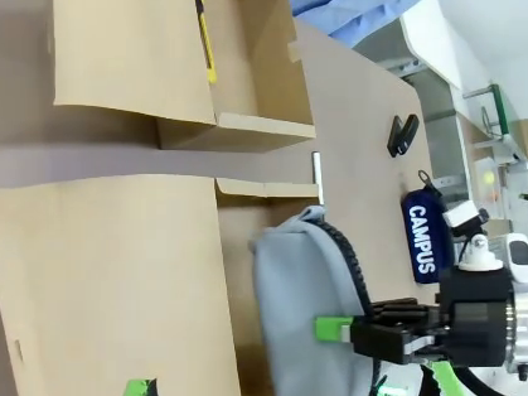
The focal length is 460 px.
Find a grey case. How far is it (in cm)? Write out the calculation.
Pixel: (299, 312)
Endpoints: (262, 328), (369, 307)
Apparent size = √((369 - 262)² + (328 - 307)²) = 109 px
Actual size ≈ 10.9 cm
Depth = focal length × actual size / apparent size = 460 × 10.9 / 109 = 46.0 cm
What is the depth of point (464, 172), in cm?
188.8
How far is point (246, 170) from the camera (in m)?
0.579
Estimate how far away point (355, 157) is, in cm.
82.4
